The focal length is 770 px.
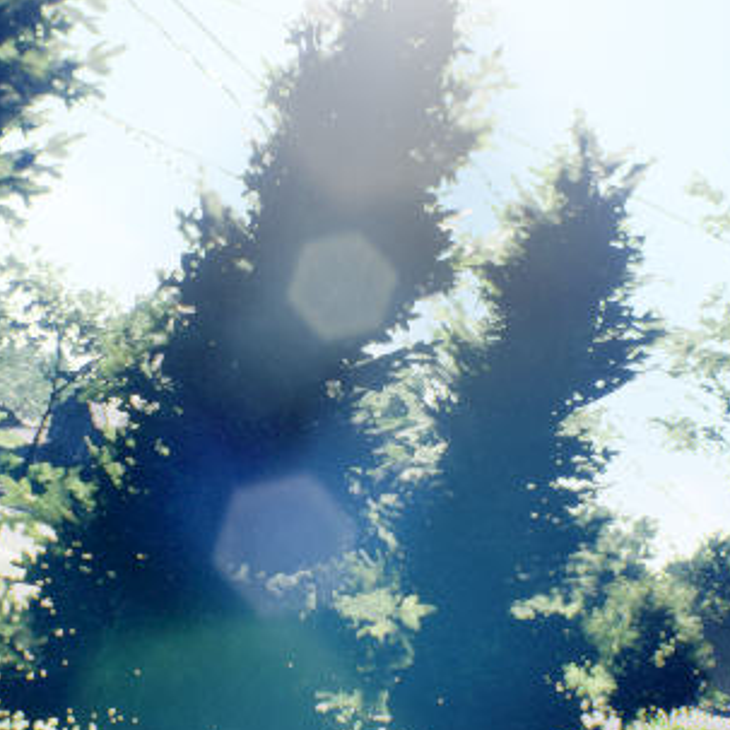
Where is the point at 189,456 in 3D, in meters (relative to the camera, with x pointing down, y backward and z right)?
(1.01, -8.20, -1.91)

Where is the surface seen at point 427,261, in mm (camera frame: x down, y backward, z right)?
(-1168, -8981, 704)

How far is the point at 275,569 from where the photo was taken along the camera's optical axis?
8.78m

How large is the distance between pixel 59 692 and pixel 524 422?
8518 mm

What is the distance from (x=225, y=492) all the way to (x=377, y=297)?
2850 millimetres

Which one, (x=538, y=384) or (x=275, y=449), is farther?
(x=538, y=384)

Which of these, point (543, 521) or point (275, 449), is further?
point (543, 521)

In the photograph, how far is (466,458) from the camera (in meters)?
13.3

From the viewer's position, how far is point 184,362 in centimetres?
804

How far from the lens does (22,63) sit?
551 centimetres

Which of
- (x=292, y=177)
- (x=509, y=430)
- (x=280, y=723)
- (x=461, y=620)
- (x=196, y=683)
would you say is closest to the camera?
(x=196, y=683)

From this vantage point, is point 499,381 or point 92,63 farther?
point 499,381

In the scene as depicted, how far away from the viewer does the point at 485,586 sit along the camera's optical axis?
12.1 metres

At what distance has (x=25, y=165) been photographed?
19.9 ft

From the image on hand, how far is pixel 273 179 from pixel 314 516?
3663 millimetres

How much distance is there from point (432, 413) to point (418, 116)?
558 cm

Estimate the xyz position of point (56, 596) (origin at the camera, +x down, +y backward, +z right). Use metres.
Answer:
(2.09, -6.70, -2.78)

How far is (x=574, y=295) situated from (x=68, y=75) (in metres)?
9.67

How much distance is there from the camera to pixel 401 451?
1424 centimetres

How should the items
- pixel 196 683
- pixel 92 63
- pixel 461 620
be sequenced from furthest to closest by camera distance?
pixel 461 620, pixel 196 683, pixel 92 63

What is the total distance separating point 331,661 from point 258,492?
6.05ft

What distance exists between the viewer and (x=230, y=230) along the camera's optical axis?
858 cm

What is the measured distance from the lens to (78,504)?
8.96m
